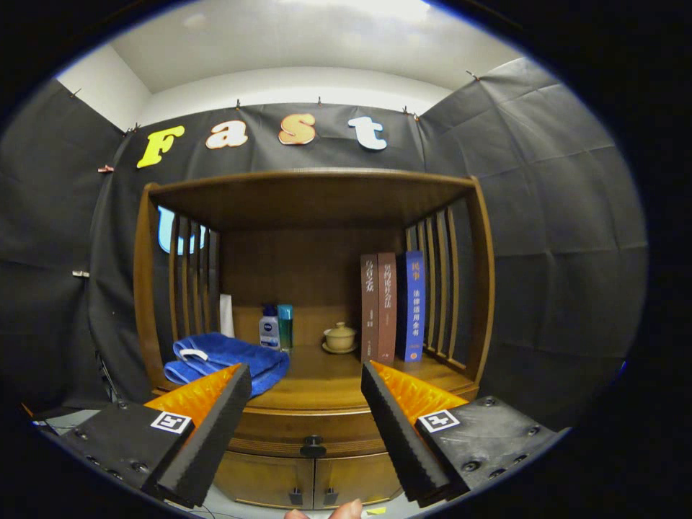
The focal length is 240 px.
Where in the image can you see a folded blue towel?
(228, 361)

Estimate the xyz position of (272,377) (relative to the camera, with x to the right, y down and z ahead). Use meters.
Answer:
(-0.119, 0.233, 0.345)

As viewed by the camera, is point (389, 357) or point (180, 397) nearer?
point (180, 397)

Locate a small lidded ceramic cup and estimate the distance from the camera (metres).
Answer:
[340, 336], 0.521 metres

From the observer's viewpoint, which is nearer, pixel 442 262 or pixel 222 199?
pixel 222 199

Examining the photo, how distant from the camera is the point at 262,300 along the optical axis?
23.63 inches

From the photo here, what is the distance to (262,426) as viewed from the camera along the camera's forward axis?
0.798 ft

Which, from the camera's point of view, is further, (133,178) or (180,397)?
(133,178)

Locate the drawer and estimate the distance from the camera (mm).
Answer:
[310, 431], 251 mm

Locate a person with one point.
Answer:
[345,510]

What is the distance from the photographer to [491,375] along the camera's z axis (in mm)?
714

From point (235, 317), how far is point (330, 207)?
0.43 meters

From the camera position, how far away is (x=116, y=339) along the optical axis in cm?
68.3

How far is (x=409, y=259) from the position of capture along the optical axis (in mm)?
480

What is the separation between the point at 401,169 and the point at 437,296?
2.786ft

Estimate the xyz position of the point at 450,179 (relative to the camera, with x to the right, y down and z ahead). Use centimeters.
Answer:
(17.7, -14.9, 34.1)

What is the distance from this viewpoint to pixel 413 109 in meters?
1.22

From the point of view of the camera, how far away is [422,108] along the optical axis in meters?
1.23

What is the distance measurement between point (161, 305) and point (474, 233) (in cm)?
115.0

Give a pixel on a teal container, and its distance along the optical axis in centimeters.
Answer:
(284, 326), 52.2 centimeters

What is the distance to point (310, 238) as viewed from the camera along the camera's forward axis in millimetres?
640

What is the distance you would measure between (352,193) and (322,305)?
0.36m
